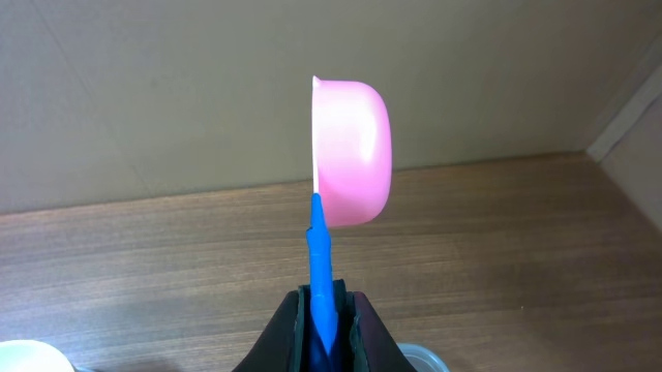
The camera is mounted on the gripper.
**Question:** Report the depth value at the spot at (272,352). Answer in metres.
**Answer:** 0.06 metres

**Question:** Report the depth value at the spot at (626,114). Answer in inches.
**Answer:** 21 inches

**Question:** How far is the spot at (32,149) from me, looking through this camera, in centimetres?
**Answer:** 45 centimetres

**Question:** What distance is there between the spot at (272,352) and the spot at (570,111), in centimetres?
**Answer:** 64 centimetres

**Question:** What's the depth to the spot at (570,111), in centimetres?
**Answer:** 54 centimetres

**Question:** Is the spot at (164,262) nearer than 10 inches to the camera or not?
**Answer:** nope

